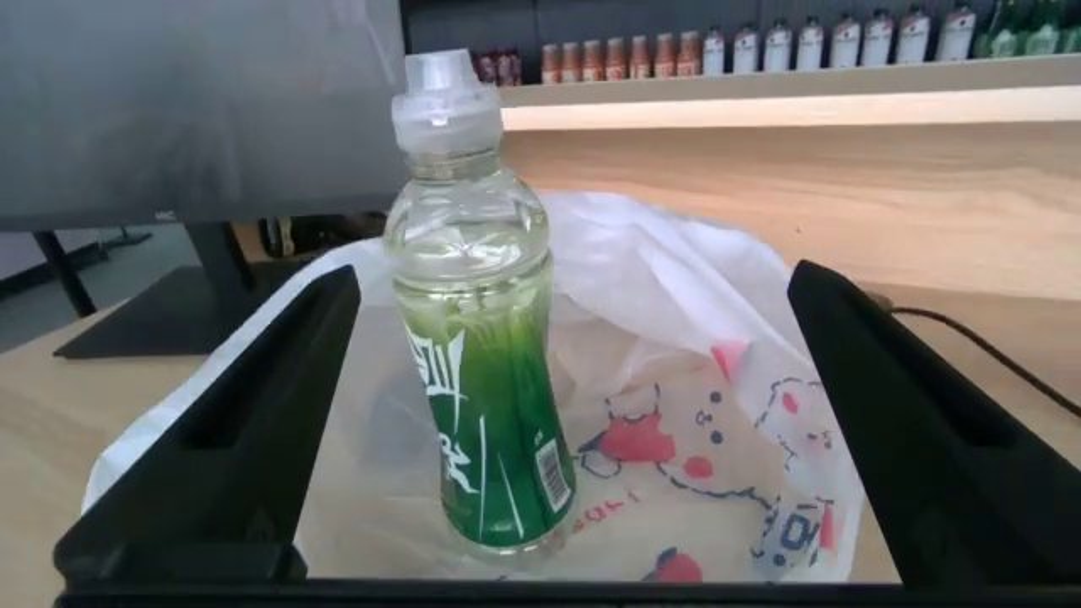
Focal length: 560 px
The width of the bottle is 6.0 cm.
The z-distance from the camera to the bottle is 21.9 cm.
